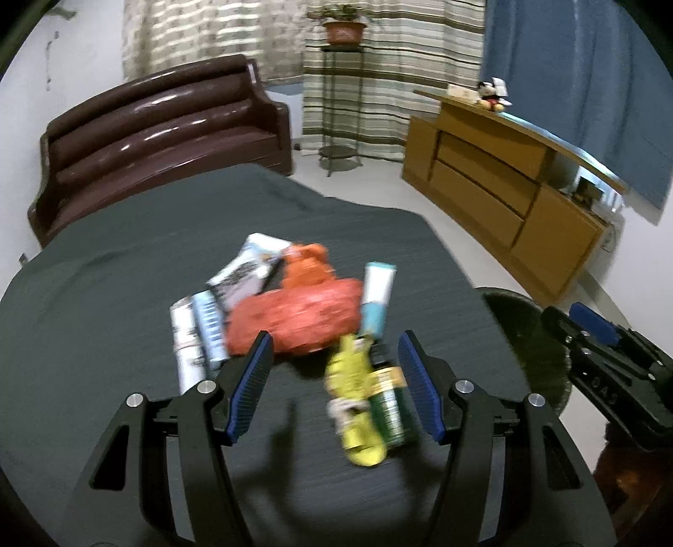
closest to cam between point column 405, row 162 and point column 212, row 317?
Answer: Point column 212, row 317
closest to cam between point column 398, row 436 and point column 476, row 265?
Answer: Point column 398, row 436
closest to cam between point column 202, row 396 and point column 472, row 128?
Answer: Point column 202, row 396
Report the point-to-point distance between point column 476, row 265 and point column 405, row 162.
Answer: 883 mm
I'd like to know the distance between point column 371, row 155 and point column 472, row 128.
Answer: 1069 mm
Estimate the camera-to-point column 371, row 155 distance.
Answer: 1936 mm
